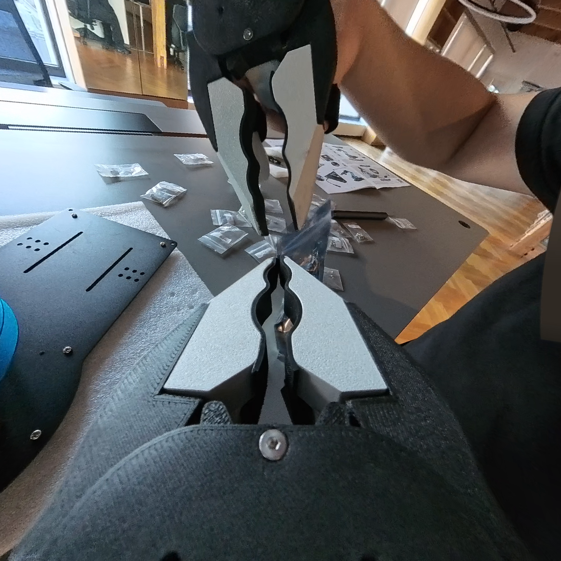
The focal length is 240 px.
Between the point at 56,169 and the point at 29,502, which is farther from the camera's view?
the point at 56,169

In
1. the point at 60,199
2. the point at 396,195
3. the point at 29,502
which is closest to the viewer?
the point at 29,502

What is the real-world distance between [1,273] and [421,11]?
726.8cm

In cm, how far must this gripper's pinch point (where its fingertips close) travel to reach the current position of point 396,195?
67.0

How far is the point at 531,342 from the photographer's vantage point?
0.167 meters

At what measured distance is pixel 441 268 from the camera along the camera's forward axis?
46.4 centimetres

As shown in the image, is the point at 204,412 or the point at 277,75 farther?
the point at 277,75

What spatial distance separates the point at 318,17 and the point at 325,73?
0.087ft

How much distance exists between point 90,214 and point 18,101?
369 millimetres

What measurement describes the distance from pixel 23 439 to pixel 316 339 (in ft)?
0.637

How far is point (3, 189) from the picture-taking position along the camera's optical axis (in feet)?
0.906

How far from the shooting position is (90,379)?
177 millimetres

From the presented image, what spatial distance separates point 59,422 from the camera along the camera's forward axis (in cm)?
15.2

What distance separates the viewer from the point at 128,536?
0.128 feet

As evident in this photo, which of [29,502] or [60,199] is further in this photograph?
[60,199]

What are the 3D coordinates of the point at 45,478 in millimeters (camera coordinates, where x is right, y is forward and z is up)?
(-139, 139, -117)

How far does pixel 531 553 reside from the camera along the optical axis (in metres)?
0.122

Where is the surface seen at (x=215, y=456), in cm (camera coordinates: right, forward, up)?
(-1.3, 4.8, -3.6)

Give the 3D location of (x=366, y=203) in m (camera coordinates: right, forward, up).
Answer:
(0.208, 0.571, 0.186)

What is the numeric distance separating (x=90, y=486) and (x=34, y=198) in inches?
14.66

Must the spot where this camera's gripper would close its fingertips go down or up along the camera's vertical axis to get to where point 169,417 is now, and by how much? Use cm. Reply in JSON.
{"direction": "down", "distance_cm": 4.8}

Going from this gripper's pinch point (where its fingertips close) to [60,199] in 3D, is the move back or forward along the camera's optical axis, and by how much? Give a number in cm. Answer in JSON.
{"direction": "forward", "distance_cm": 14.0}

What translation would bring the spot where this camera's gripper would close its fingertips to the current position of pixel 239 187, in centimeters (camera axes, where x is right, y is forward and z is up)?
(-2.7, 0.9, 5.0)

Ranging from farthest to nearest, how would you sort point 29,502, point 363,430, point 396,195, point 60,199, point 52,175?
point 396,195
point 52,175
point 60,199
point 29,502
point 363,430

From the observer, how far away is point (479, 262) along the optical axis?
310.7 cm

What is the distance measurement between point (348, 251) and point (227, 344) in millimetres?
359

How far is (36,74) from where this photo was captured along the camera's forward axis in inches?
61.45
